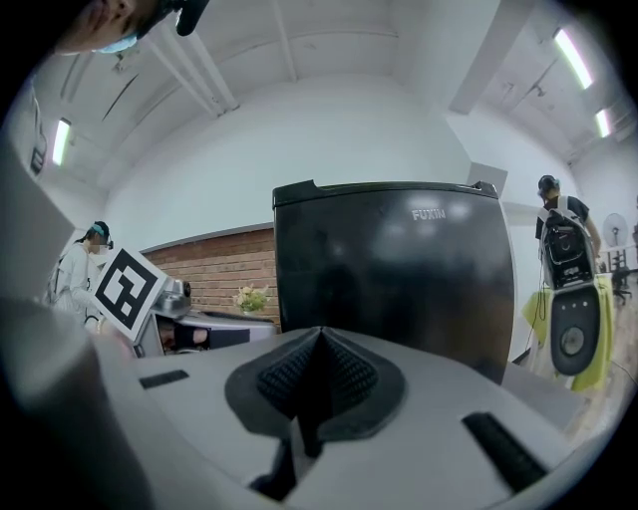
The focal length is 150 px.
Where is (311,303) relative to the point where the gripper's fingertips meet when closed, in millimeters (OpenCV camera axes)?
(-5, 6, 70)

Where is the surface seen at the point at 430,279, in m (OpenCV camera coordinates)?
(0.138, 0.032, 0.165)

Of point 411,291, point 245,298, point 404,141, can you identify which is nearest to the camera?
point 411,291

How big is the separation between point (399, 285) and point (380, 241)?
0.058 m

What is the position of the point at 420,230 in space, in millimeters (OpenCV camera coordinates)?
(127, -31, 172)

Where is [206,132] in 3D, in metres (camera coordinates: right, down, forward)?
(-1.148, -1.221, 1.047)

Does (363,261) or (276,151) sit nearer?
(363,261)

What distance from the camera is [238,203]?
2.876ft

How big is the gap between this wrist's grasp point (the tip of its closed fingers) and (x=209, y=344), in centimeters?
11.4

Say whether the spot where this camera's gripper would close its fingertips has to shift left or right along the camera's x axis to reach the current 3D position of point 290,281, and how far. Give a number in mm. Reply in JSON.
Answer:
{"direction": "left", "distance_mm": 31}

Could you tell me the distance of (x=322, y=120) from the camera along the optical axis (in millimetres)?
909

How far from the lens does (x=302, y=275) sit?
7.15 inches

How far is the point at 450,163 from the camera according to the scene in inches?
28.88

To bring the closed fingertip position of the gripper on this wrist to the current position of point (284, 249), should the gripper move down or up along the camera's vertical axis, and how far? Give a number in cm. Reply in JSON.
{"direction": "up", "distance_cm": 5.9}

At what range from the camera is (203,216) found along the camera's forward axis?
89.9 cm

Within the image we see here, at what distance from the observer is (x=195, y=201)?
92.7cm

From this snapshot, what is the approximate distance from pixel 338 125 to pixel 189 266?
1595mm

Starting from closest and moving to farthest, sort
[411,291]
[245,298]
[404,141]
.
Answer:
[411,291] → [245,298] → [404,141]

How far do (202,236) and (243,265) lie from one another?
0.380 meters

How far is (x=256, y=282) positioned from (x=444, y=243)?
990 millimetres

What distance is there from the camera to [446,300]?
16.0 cm

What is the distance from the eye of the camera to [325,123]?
0.901 meters

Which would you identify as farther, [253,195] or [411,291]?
[253,195]

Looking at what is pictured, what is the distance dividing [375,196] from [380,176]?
78.6 cm

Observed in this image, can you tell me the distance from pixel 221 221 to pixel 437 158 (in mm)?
1515

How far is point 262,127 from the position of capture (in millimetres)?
958

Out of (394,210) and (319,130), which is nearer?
(394,210)
